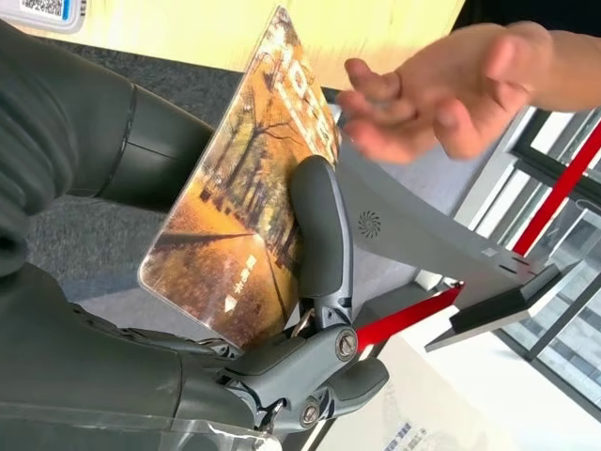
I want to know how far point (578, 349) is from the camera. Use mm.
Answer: 3004
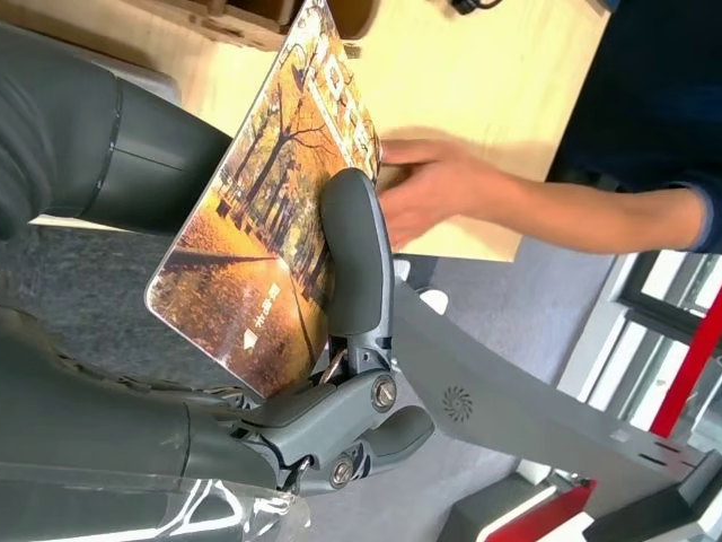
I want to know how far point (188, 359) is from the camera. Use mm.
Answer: 1302
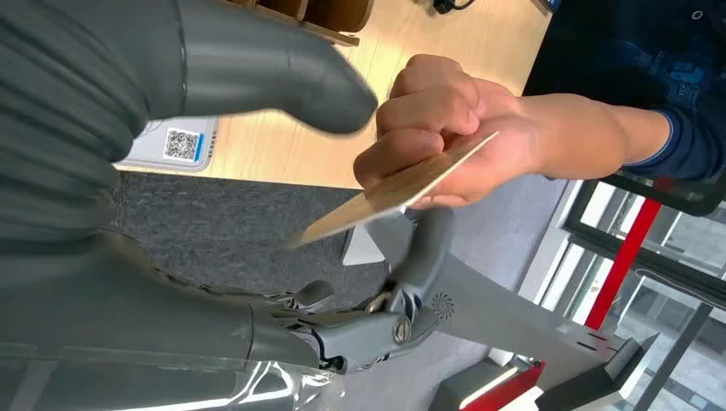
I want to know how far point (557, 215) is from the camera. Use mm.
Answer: 3021
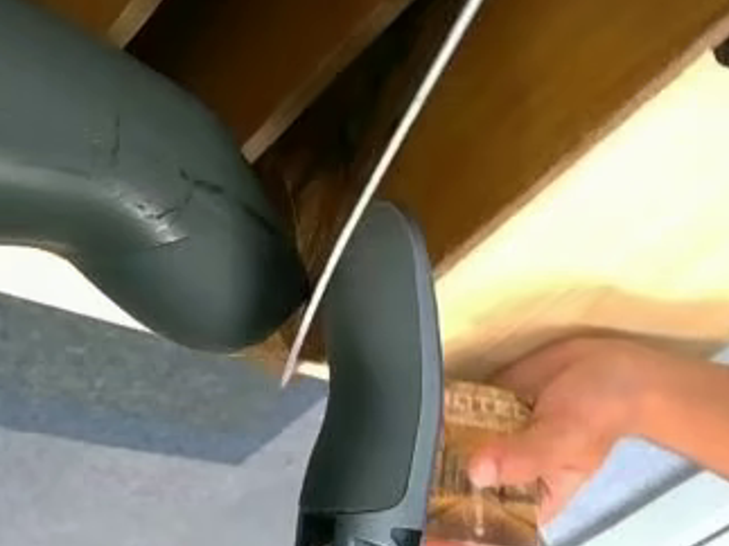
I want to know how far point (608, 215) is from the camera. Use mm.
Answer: 387
